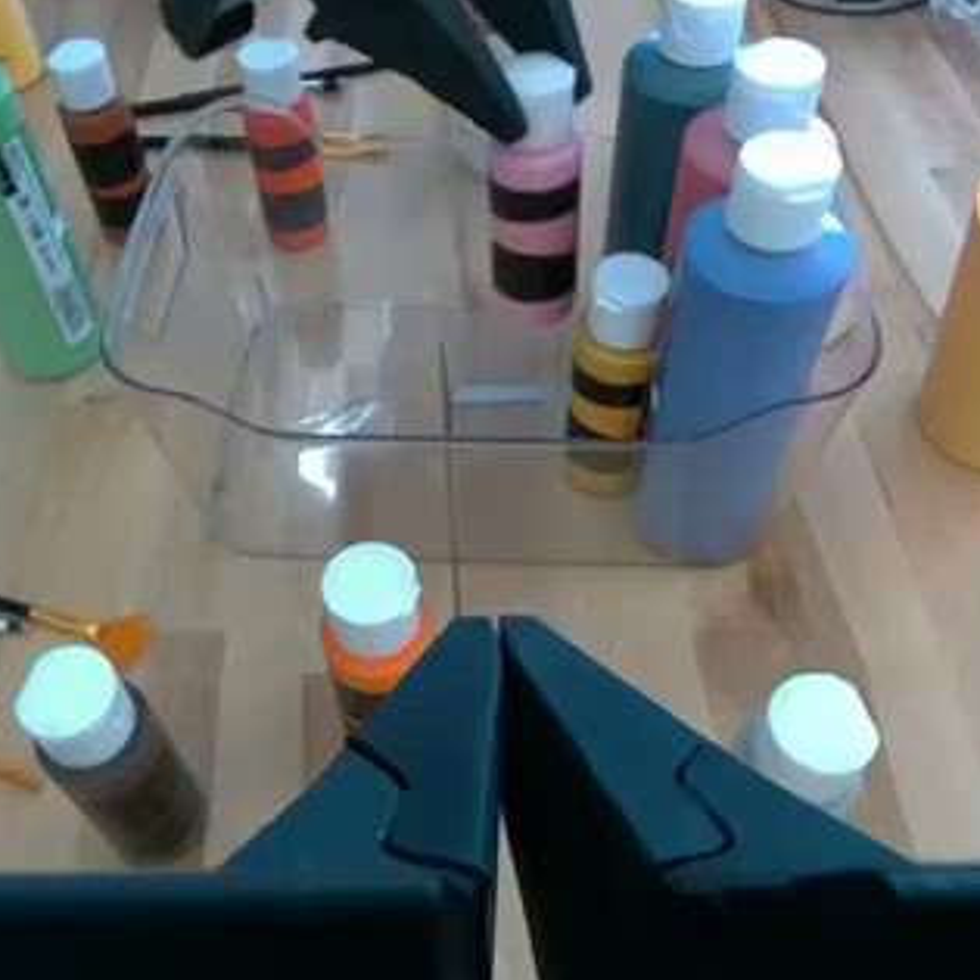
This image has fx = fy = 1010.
Query: If the small yellow-banded bottle at (614, 368) and the smooth white cap at (73, 704) were packed in a box in reverse order from how the photo shows them, which side would the small yellow-banded bottle at (614, 368) be on, right or left?
Result: left
Query: Does moving the small yellow-banded bottle at (614, 368) a short way to the left in the image take it farther from the smooth white cap at (73, 704)?
Result: no
